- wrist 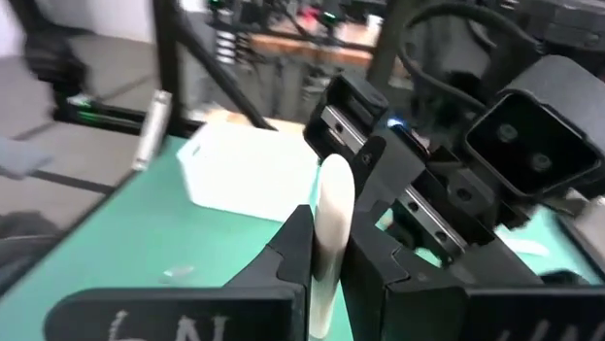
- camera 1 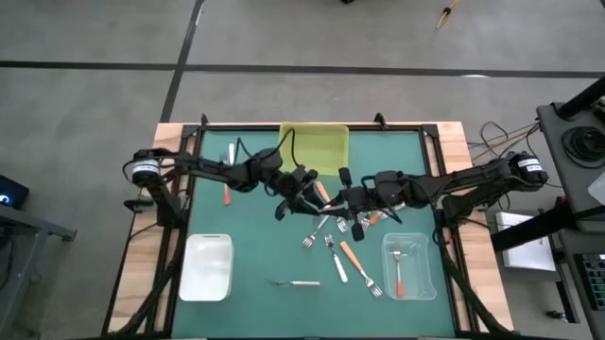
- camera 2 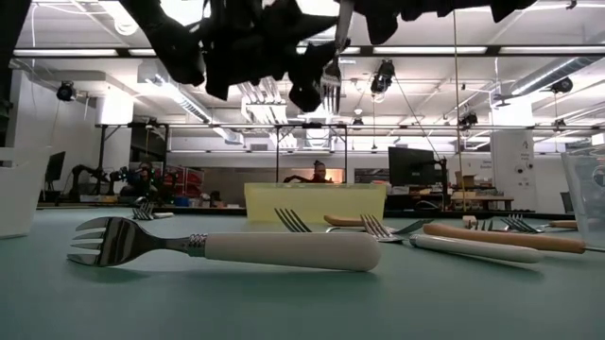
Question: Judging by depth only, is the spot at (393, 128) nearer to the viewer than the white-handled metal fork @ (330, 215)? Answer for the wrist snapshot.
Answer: Nope

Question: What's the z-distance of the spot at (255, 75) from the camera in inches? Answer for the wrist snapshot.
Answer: 67.7

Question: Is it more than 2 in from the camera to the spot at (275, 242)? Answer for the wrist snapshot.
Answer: Yep

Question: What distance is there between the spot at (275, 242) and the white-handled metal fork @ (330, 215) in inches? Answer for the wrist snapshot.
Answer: 0.6

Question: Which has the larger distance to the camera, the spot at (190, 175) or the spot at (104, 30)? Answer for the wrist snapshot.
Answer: spot at (104, 30)

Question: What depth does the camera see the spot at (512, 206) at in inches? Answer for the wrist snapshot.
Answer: 5.9

